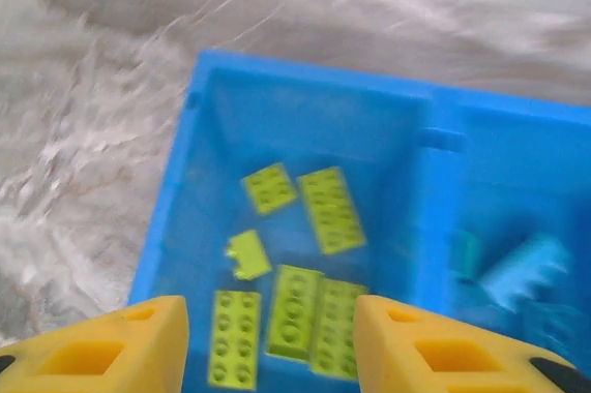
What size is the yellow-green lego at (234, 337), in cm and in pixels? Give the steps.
Physical span ≈ 6.3 cm
Edges: (231, 387), (237, 291)
Span in the image = √((237 − 231)² + (387 − 291)²) = 96 px
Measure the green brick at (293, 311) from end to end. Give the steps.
Physical span ≈ 6.3 cm
Edges: (287, 357), (299, 268)
Span in the image = √((299 − 287)² + (357 − 268)²) = 90 px
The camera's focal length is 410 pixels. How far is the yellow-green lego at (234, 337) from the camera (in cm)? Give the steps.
Distance = focal length × physical span / span in the image = 410 × 6.3 / 96 = 26.9 cm
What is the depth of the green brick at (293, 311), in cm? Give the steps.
Distance = focal length × physical span / span in the image = 410 × 6.3 / 90 = 28.7 cm
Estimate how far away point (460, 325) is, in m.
0.073
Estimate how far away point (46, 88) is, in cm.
38.2
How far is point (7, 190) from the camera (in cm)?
34.9
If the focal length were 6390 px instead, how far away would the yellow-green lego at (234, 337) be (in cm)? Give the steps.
Distance = focal length × physical span / span in the image = 6390 × 6.3 / 96 = 419.3 cm
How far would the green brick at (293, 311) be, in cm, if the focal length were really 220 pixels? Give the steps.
Distance = focal length × physical span / span in the image = 220 × 6.3 / 90 = 15.4 cm
